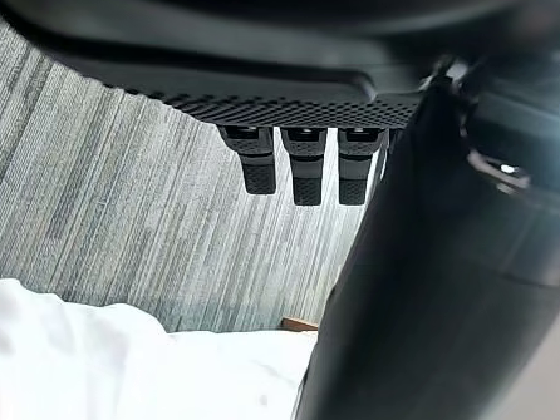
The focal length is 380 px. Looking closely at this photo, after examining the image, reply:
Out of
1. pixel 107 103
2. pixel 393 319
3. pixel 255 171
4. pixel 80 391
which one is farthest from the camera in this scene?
pixel 107 103

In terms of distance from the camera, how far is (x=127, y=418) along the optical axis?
0.991ft

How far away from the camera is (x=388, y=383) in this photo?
6.6cm

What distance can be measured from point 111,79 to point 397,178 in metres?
0.050

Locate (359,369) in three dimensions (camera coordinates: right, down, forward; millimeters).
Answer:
(14, 28, 67)

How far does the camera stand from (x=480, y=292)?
54mm

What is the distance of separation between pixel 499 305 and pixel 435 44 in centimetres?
3.9

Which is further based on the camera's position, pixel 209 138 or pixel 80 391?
pixel 209 138

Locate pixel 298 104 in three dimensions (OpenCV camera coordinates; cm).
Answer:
(0.4, -2.2, 7.9)

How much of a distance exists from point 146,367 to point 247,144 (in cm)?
26.9

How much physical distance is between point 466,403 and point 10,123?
802 mm

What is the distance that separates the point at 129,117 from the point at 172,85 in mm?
818

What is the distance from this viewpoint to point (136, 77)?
2.55 inches

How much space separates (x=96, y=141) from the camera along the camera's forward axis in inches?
30.92

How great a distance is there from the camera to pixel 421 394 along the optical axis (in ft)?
0.210

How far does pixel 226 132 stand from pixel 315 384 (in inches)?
4.03

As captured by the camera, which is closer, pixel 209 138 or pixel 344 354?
pixel 344 354

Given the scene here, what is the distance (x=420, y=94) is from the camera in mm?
70

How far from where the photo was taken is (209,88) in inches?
2.68

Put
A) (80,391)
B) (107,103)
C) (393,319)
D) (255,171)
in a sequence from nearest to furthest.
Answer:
(393,319)
(255,171)
(80,391)
(107,103)

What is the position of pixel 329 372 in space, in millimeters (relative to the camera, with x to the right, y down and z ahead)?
(10, 31, 73)

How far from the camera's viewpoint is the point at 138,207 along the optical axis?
0.873 metres

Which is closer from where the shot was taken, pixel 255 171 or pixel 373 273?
pixel 373 273
